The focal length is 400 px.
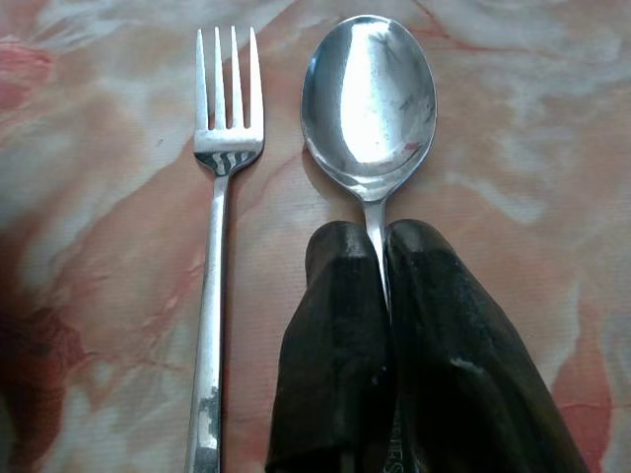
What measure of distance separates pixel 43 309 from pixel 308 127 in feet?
0.308

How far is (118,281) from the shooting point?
111 millimetres

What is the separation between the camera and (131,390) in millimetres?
99

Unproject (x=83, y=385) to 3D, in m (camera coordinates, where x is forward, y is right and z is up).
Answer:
(0.098, -0.057, -0.038)

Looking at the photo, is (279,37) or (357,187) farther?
(279,37)

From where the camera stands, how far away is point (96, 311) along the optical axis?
0.107 metres

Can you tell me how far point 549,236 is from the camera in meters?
0.119

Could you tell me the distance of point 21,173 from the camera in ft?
0.421

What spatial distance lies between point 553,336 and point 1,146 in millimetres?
182

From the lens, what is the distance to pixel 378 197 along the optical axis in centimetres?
12.1

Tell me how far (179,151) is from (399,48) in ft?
0.265

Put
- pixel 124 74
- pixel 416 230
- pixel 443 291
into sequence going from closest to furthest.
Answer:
pixel 443 291
pixel 416 230
pixel 124 74

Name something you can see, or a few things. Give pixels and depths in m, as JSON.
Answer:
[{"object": "spoon", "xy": [370, 94], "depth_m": 0.128}, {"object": "fork", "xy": [224, 159], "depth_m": 0.127}]

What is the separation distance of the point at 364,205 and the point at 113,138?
0.292 ft

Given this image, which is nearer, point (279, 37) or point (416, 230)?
point (416, 230)

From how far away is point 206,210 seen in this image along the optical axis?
0.401 ft

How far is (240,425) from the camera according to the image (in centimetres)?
9.4

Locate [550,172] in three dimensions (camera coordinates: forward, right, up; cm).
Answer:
(12.9, 7.8, 2.0)
